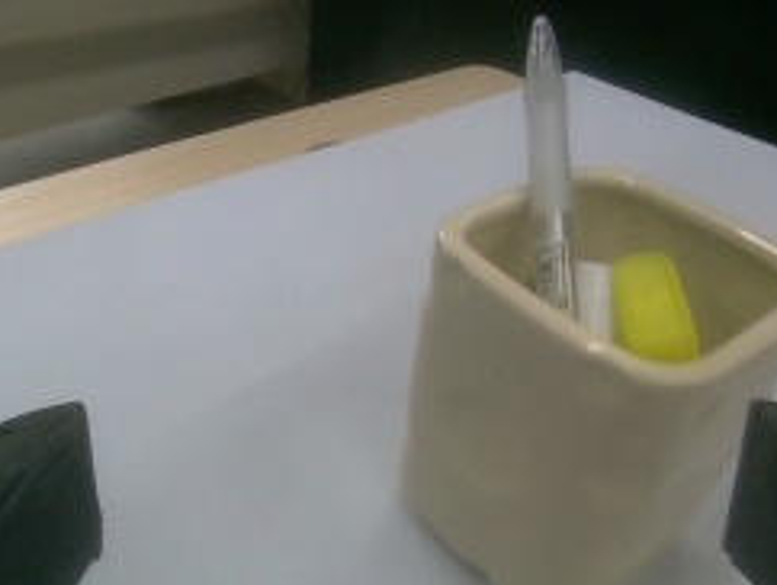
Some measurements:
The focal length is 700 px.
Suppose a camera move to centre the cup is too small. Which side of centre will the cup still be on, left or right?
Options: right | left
right
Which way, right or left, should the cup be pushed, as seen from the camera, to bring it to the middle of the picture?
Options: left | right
left
